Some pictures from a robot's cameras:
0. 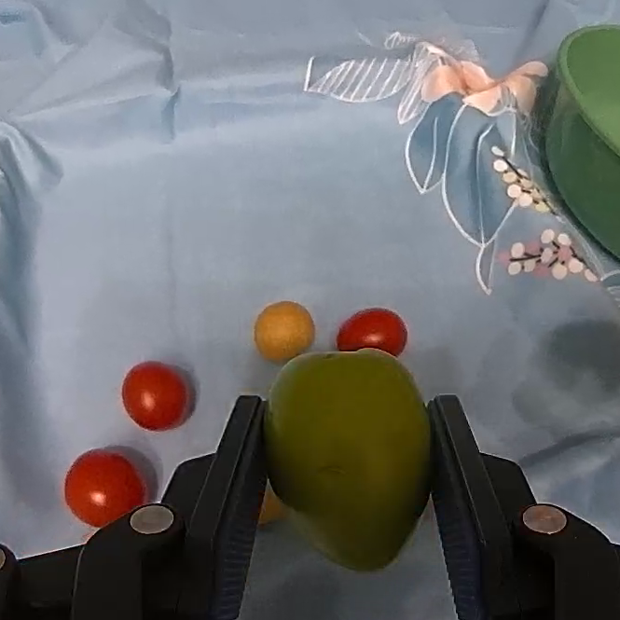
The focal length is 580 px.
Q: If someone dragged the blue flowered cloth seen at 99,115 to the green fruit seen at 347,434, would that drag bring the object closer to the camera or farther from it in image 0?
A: closer
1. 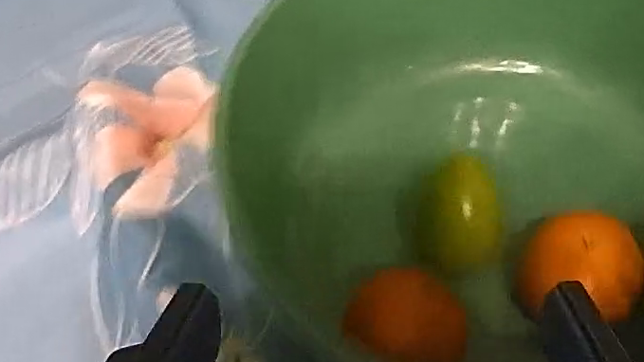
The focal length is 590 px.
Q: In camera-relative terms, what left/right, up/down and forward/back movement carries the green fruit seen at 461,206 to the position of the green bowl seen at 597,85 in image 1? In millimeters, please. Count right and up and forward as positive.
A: +75, +49, +62
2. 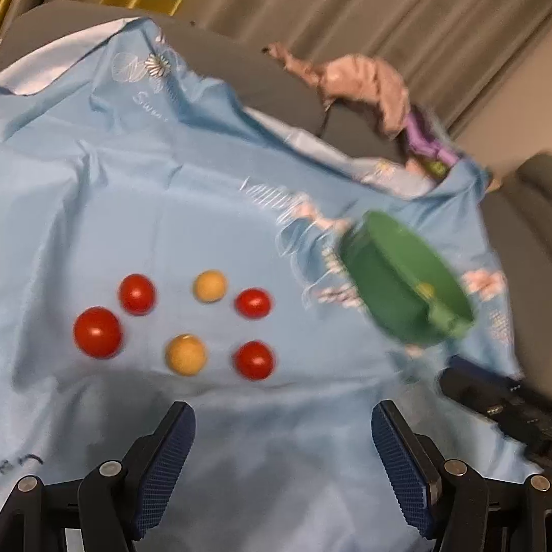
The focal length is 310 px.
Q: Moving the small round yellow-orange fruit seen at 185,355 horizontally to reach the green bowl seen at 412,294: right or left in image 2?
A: right
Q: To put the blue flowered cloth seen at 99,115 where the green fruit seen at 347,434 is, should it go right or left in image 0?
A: right
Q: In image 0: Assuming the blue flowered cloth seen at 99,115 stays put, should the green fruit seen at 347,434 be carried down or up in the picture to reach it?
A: up
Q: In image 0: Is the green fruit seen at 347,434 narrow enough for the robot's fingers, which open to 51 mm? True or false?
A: True
